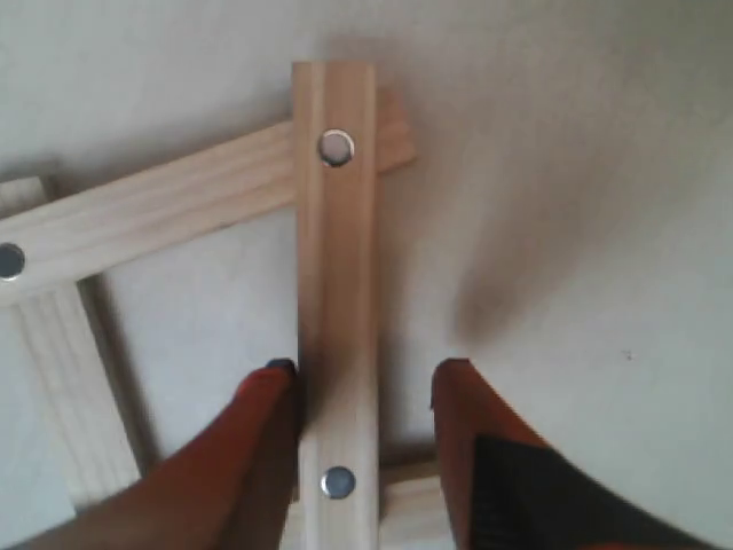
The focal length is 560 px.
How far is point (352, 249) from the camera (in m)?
0.110
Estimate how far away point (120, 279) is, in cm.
13.2
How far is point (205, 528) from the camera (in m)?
0.062
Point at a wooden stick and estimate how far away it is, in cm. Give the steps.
Pixel: (335, 94)
Opposite edges: (299, 306), (374, 305)
Span in pixels = √((374 − 299)² + (306 − 305)²) = 75 px
Physical span ≈ 1.5 cm
Depth = focal length × physical span / span in pixels = 560 × 1.5 / 75 = 11.2 cm
